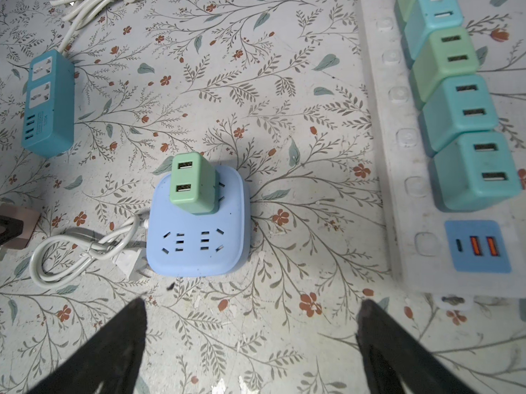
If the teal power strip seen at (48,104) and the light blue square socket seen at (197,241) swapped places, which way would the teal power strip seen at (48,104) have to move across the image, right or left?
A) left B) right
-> B)
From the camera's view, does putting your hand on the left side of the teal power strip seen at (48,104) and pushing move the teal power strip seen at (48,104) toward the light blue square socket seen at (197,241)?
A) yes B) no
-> A)
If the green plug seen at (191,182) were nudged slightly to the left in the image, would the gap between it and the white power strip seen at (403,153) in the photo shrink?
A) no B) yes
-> A)
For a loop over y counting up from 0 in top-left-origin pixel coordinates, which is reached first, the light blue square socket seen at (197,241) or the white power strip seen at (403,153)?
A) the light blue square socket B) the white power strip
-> B)
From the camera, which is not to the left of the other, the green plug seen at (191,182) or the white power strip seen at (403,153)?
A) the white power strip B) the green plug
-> A)
